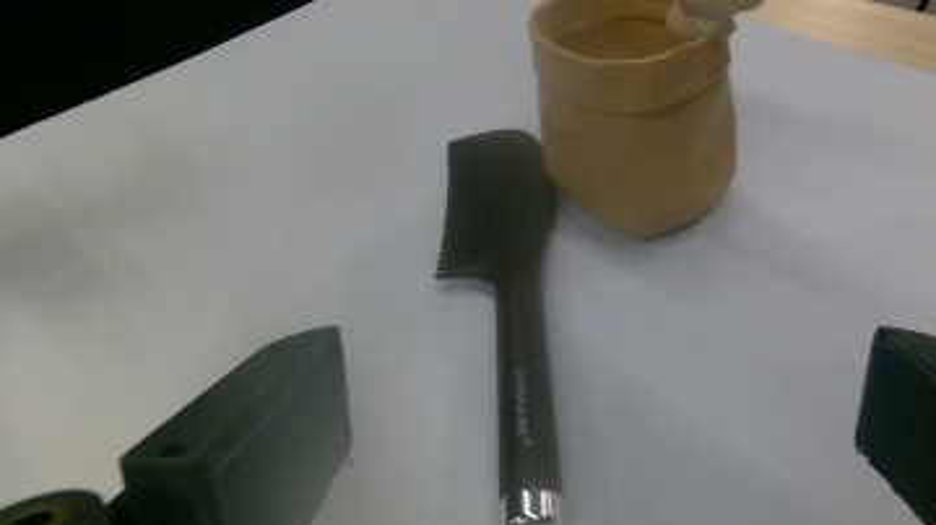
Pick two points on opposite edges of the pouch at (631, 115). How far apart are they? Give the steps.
Physical size ≈ 7.7 cm
Edge pixels: (541, 124), (735, 105)
Size in the image = √((735 - 541)² + (124 - 105)²) = 195 px
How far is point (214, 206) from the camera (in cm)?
30.3
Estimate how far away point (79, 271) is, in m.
0.284
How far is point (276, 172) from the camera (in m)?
0.315
